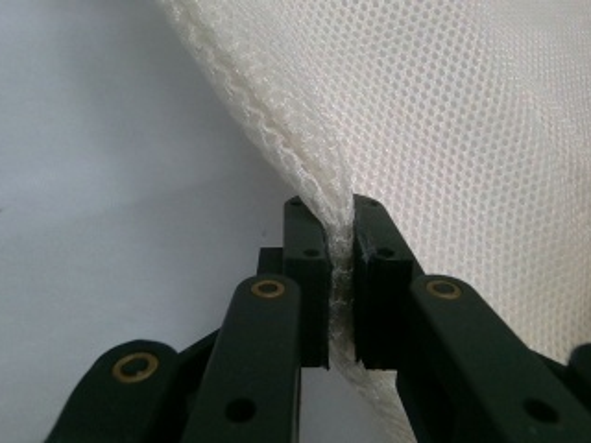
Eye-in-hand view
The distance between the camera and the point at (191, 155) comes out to 13 centimeters.
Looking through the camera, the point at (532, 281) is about 16 centimeters away.
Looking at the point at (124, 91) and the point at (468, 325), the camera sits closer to the point at (468, 325).
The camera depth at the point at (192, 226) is 12 centimeters.
